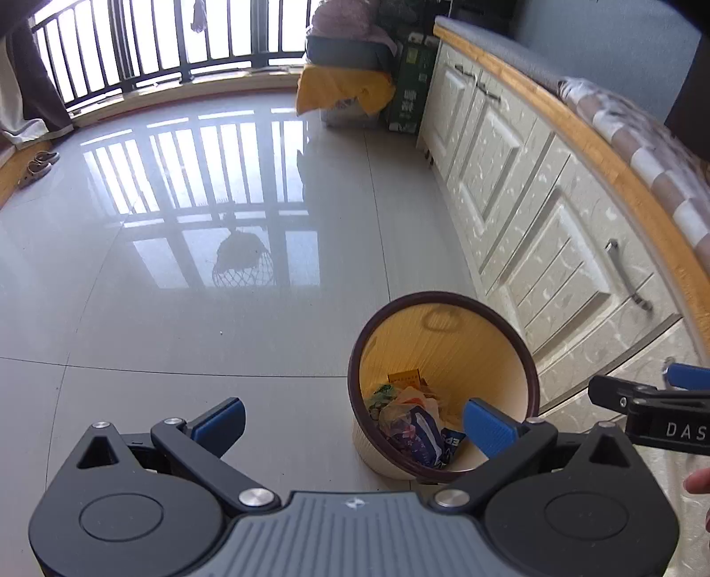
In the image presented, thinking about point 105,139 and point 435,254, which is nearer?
point 435,254

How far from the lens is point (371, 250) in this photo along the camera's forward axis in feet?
2.74

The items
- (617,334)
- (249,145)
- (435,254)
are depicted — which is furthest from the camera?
(249,145)

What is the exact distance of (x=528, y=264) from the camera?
1.734 feet

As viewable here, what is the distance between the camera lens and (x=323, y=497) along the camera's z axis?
0.06 meters

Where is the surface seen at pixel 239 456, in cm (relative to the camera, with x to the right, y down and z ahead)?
(-21.0, 24.2, 54.4)

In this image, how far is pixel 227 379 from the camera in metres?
0.62

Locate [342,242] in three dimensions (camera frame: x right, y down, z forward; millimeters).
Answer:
(-32, -210, 842)

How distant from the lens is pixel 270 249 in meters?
0.81

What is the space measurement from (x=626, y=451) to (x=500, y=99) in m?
0.73

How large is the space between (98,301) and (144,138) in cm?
96.7

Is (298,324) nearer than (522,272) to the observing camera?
No

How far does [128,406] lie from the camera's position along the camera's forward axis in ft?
1.84

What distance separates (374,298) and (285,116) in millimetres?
1048

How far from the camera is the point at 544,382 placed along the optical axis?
1.571 feet

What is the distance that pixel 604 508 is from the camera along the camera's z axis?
0.05 meters

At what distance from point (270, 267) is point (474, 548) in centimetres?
78.8
